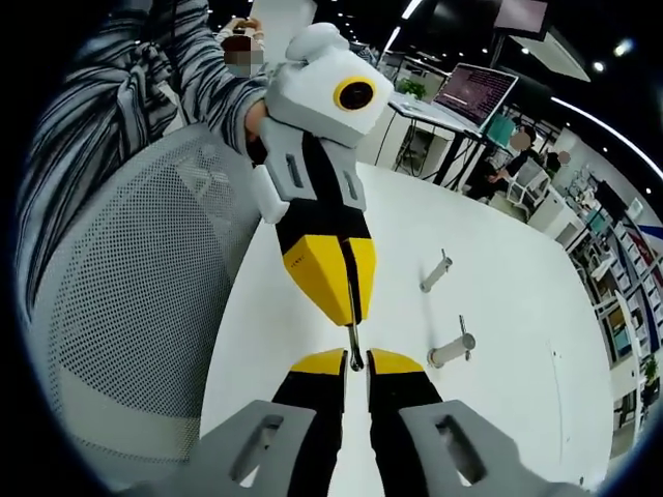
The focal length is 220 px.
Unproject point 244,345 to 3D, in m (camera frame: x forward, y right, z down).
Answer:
(0.193, -0.102, 0.094)

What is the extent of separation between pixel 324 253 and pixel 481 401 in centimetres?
28.1

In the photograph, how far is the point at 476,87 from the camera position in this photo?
0.446 metres

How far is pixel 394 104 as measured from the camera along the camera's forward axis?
470mm

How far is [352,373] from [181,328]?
7.31 inches

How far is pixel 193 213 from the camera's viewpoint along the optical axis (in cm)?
19.6

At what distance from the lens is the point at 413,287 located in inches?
11.60

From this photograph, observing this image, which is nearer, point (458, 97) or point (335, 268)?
point (335, 268)

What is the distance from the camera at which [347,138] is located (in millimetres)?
150

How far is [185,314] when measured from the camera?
18.0cm

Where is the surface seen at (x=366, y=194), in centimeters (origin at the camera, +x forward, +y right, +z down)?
(41.9, 4.1, -11.6)

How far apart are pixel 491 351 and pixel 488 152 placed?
2225 millimetres

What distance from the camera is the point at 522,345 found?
262 millimetres

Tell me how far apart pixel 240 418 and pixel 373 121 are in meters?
0.180

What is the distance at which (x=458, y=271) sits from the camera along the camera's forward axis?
1.111 feet

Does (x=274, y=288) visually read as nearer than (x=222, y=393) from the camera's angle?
No

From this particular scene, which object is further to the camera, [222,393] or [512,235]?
[512,235]
